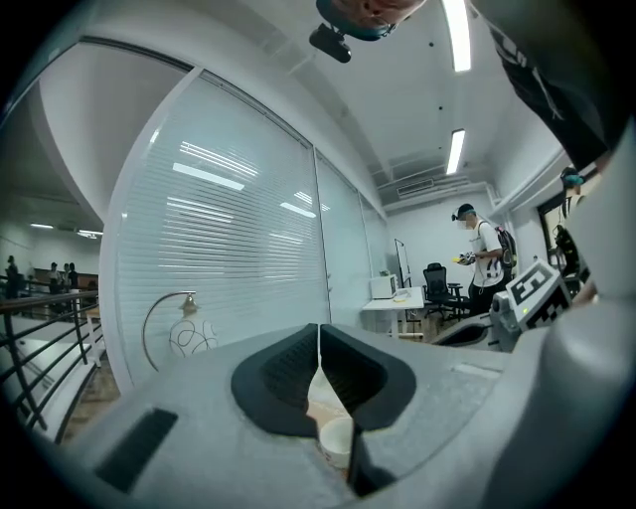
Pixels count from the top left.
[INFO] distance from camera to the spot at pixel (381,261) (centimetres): 248.2
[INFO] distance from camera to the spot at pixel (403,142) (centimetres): 217.2
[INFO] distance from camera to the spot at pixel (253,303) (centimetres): 59.3
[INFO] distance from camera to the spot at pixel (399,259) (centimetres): 270.9
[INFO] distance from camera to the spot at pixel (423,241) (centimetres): 336.4
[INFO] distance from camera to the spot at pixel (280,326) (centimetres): 67.8
